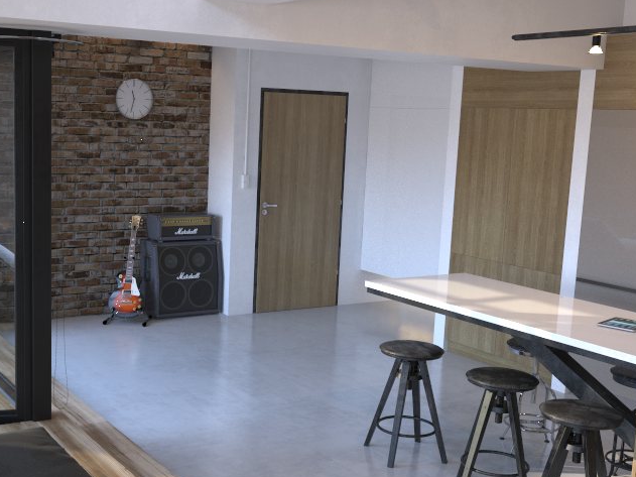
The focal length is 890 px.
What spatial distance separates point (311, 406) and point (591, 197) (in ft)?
7.79

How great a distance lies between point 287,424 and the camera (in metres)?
5.48

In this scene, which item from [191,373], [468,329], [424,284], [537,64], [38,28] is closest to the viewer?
[38,28]

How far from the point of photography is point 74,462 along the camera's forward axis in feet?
10.8

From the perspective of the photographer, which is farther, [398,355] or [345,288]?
[345,288]

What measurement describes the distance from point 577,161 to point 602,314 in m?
1.81

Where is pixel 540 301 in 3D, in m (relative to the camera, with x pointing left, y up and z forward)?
(-1.23, -0.35, 5.08)

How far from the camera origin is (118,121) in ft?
26.2

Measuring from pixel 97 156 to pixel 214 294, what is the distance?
66.1 inches

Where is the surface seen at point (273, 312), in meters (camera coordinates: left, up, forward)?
(0.43, -0.71, 8.64)

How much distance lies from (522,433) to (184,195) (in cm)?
415

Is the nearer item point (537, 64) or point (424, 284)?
point (424, 284)

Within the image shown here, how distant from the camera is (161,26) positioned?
4.27 m

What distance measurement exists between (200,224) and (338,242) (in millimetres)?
1502

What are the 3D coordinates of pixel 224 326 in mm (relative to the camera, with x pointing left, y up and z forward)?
(840, -786, 7948)

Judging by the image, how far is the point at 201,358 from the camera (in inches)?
270

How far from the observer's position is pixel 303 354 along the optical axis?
714 cm

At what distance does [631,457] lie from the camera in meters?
4.88

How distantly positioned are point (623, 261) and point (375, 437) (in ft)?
6.82

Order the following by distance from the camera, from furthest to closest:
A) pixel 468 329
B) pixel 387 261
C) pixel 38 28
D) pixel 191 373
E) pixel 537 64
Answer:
1. pixel 387 261
2. pixel 468 329
3. pixel 191 373
4. pixel 537 64
5. pixel 38 28

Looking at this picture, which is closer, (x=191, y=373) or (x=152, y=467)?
(x=152, y=467)

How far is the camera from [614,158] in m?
6.10

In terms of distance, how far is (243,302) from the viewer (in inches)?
333
